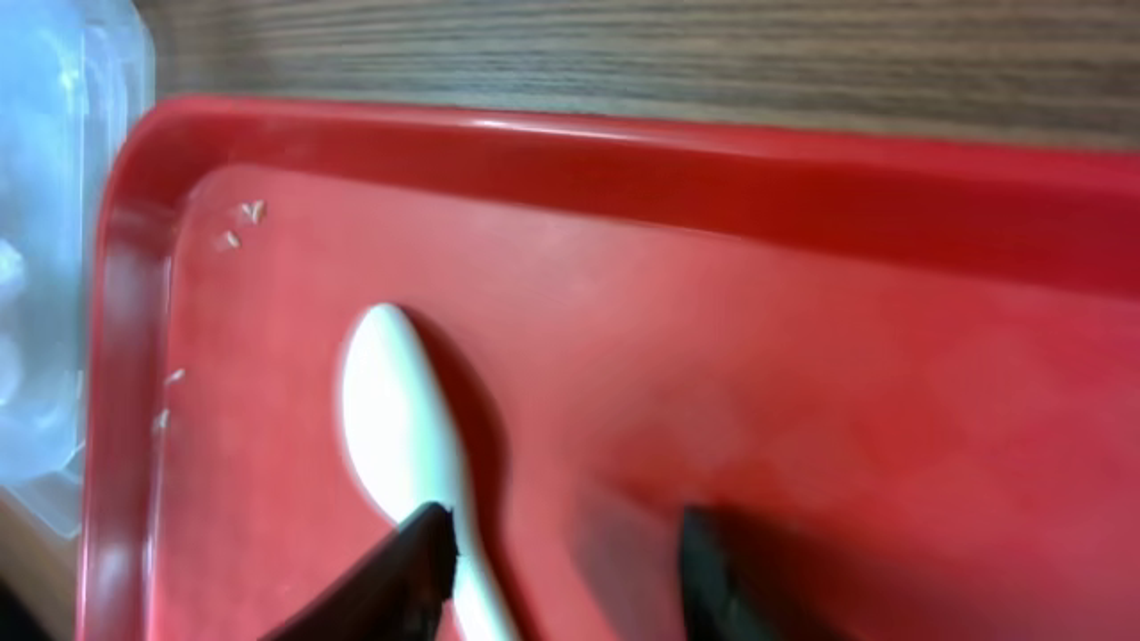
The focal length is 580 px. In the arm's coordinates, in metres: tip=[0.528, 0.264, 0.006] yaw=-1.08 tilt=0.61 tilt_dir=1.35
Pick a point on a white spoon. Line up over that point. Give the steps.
White spoon: at (401, 437)
Where the gripper would land: (598, 504)
Error right in the picture ≈ -0.044 m
Error up in the picture ≈ 0.009 m
Picture right, in the arm's axes = (cos(yaw), sin(yaw)) = (cos(-1.08), sin(-1.08)) = (0.471, -0.882)
Picture up, in the arm's axes = (-sin(yaw), cos(yaw)) = (0.882, 0.471)
Move = error right · picture right + error up · picture up = -0.044 · (0.471, -0.882) + 0.009 · (0.882, 0.471) = (-0.013, 0.043) m
Target = tip + move = (0.528, 0.264) + (-0.013, 0.043) = (0.515, 0.307) m
Length of the move = √((-0.013)² + 0.043²) = 0.045 m
Lined up already (within 0.02 m)? 0.045 ≥ 0.02, so no
